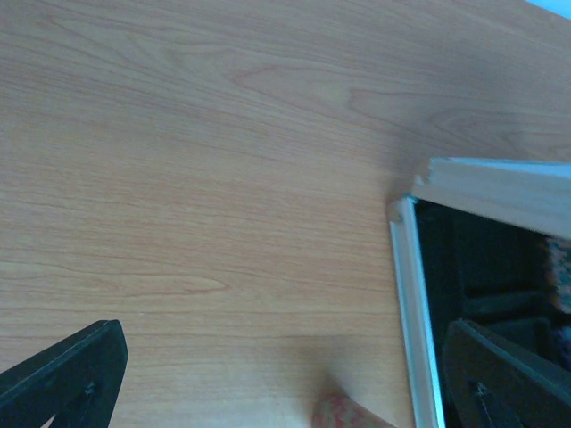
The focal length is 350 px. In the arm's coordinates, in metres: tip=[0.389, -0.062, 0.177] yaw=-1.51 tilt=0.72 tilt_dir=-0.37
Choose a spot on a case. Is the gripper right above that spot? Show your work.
Case: at (409, 267)
Spot straight below the gripper: (206, 310)
Gap right in the image ≈ 0.156 m
Gap up in the image ≈ 0.032 m
Image right, in the arm's axes = (cos(yaw), sin(yaw)) = (cos(-1.51), sin(-1.51)) = (0.061, -0.998)
Image up, in the arm's axes = (-sin(yaw), cos(yaw)) = (0.998, 0.061)
Move = gap right · image right + gap up · image up = 0.156 · (0.061, -0.998) + 0.032 · (0.998, 0.061) = (0.041, -0.154) m
Target = tip + move = (0.389, -0.062) + (0.041, -0.154) = (0.430, -0.216) m
Length of the move = √(0.041² + (-0.154)²) = 0.159 m
Lined up (within 0.02 m)? 0.159 ≥ 0.02, so no
